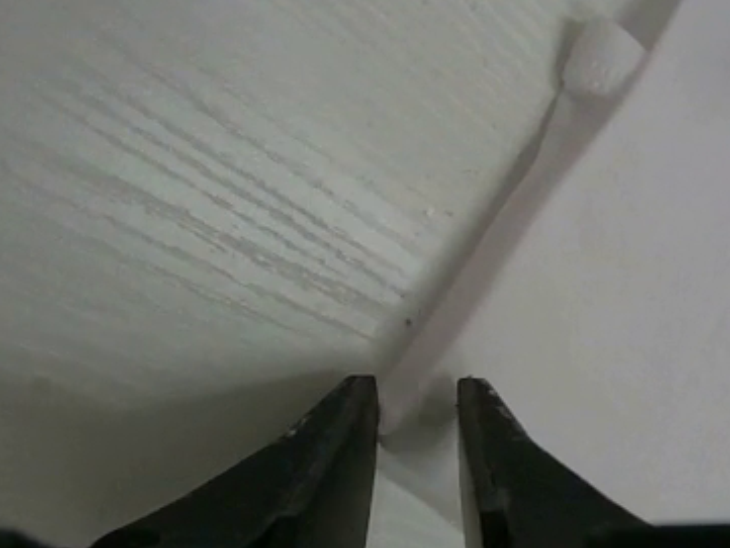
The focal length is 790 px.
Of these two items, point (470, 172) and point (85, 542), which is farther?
point (470, 172)

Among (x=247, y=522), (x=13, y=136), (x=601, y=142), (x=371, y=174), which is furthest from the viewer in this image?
(x=601, y=142)

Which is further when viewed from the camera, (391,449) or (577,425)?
(577,425)

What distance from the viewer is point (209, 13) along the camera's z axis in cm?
13.3

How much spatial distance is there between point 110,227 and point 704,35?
0.513 feet

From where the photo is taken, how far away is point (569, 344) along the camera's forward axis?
184 mm

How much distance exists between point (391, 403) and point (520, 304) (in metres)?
0.038

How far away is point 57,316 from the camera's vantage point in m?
0.125

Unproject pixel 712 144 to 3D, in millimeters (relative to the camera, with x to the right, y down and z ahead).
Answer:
(93, -35, 205)

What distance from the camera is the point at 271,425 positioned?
0.145m

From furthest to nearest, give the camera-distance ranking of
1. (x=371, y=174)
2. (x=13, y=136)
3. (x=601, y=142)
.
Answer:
(x=601, y=142) → (x=371, y=174) → (x=13, y=136)

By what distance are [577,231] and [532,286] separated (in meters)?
0.018

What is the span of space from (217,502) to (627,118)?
14.0 centimetres

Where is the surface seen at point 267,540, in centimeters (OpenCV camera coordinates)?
(-0.9, 2.6, 7.7)

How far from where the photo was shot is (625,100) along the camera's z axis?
184 millimetres

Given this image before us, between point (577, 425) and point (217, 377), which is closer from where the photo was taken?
point (217, 377)

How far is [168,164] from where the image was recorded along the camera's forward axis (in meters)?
0.132

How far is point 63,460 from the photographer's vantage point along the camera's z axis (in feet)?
0.417

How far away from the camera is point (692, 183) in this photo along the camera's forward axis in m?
0.201

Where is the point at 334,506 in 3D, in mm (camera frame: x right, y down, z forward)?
(-4, 33, 113)

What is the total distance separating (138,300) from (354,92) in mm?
54

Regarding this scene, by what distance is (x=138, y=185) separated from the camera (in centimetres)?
13.0

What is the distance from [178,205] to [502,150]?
0.070 metres
